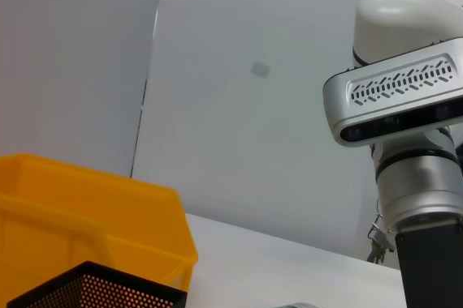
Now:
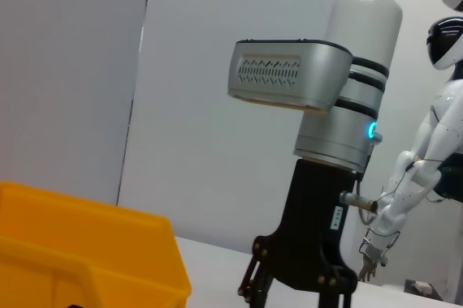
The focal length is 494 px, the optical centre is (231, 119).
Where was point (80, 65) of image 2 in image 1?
[97, 44]
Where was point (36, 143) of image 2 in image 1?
[54, 119]
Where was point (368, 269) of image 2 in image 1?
[376, 254]
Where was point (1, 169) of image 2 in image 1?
[21, 142]
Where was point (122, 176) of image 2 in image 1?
[135, 154]
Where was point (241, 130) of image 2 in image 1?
[252, 111]
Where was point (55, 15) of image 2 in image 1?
out of view
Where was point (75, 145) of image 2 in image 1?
[90, 122]
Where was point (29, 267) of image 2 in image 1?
[48, 228]
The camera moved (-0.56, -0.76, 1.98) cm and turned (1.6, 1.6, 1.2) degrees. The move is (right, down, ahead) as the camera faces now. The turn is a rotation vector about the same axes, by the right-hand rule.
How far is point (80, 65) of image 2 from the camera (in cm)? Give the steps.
In image 1: (97, 44)
Lens distortion: small
Corrected for the turn = (97, 44) rotated by (-1.6, -1.6, -1.2) degrees = (81, 60)
Parallax in y = 60 - 65 = -5 px, too small to triangulate
Depth ≈ 67.4 cm
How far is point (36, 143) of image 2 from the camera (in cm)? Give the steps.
In image 1: (54, 119)
Lens distortion: small
Corrected for the turn = (54, 119) rotated by (-1.6, -1.6, -1.2) degrees = (38, 137)
Parallax in y = 137 - 143 = -6 px, too small to triangulate
Depth ≈ 61.3 cm
